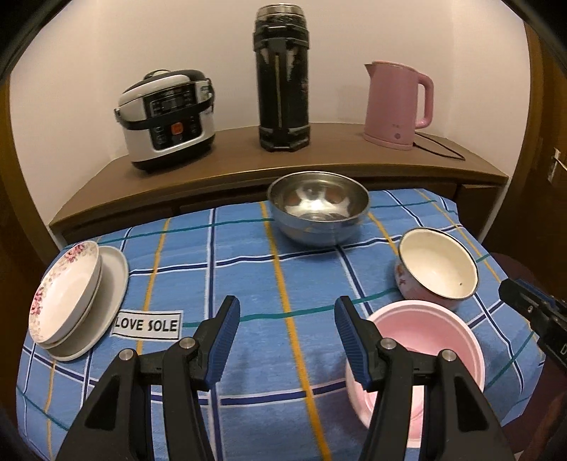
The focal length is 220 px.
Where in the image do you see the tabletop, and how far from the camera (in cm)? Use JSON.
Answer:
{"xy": [248, 262], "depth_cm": 25.4}

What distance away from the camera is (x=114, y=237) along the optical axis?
0.297 metres

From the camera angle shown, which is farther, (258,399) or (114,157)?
(114,157)

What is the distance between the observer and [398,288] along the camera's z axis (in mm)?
207

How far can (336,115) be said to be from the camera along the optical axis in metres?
0.659

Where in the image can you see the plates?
[71, 294]

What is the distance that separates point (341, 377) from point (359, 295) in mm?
92

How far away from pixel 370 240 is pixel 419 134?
2.186 ft

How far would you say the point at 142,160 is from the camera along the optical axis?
34.6cm

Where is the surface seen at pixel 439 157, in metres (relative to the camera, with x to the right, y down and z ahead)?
(0.419, -0.235, 0.451)

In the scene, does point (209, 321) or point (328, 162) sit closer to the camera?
point (209, 321)

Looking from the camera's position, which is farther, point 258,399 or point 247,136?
point 247,136

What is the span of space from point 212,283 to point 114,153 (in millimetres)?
736

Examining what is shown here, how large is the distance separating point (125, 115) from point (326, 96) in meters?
0.613

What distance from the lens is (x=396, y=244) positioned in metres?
0.272

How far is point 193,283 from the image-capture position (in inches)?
9.10

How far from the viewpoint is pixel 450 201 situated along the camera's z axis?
0.391 metres

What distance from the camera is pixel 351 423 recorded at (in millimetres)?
122

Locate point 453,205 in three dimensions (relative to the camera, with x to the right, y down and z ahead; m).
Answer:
(0.386, -0.090, 0.385)
